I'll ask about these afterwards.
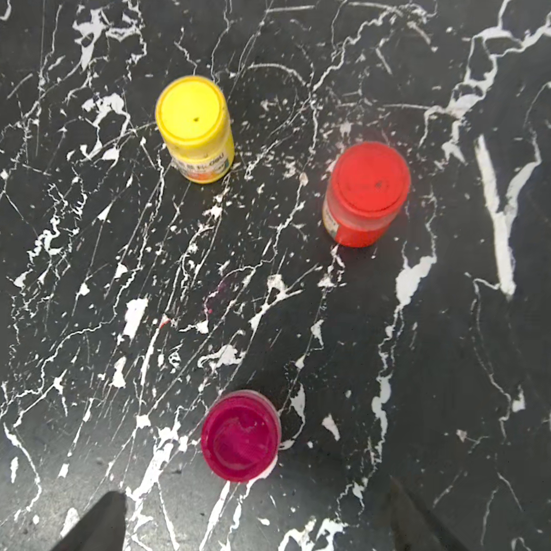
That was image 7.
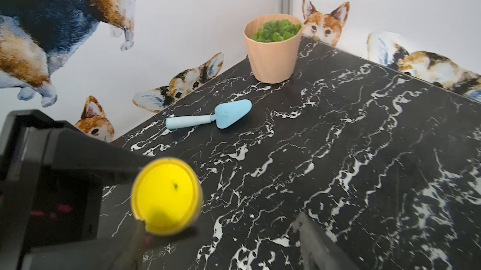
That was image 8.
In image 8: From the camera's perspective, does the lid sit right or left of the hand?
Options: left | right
left

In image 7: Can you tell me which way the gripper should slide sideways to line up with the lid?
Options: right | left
right

